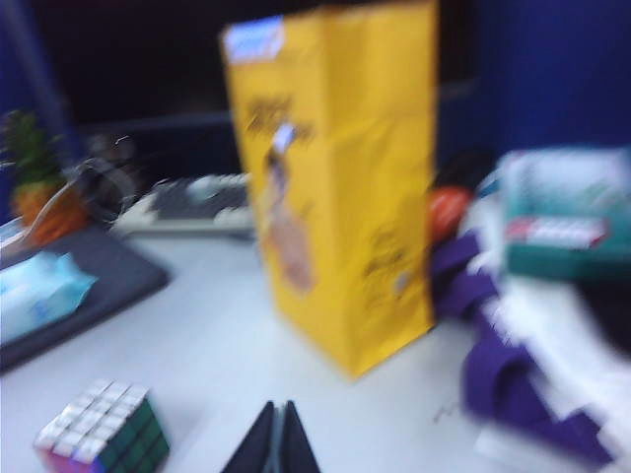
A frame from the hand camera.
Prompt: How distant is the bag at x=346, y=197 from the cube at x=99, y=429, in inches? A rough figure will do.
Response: Somewhere around 9 in.

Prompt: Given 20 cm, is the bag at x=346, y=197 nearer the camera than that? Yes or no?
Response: no

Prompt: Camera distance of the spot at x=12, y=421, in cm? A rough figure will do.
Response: 42 cm or so.

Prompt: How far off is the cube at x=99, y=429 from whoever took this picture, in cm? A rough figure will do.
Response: Maybe 31 cm.

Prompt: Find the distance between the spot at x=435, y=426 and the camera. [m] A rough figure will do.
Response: I'd say 0.34 m.

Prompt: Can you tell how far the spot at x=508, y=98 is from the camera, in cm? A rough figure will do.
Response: Its depth is about 63 cm.

